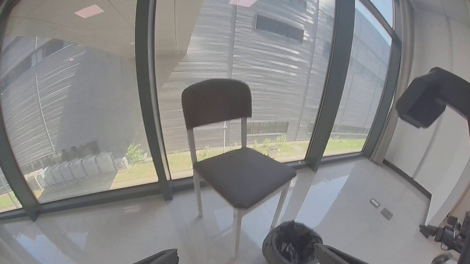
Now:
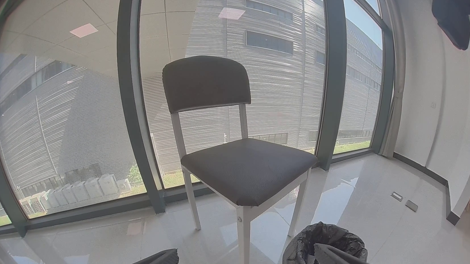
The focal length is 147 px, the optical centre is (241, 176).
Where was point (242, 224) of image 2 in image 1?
[236, 219]
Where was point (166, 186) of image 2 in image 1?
[173, 174]
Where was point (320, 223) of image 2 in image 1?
[292, 221]
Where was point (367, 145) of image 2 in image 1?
[360, 148]
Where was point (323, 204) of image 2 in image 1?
[307, 204]
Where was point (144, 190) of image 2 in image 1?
[154, 178]
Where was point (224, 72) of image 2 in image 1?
[232, 92]
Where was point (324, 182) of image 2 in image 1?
[310, 182]
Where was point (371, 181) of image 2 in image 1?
[354, 186]
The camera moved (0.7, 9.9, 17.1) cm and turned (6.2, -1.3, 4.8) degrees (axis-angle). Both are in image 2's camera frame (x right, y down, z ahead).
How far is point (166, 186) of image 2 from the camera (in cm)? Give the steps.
Match in image 1: (173, 174)
Lens distortion: too large to triangulate
Estimated depth ≈ 95.6 cm
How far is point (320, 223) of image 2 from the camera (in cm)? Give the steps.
Match in image 1: (292, 221)
Lens distortion: too large to triangulate
Estimated depth ≈ 46.7 cm
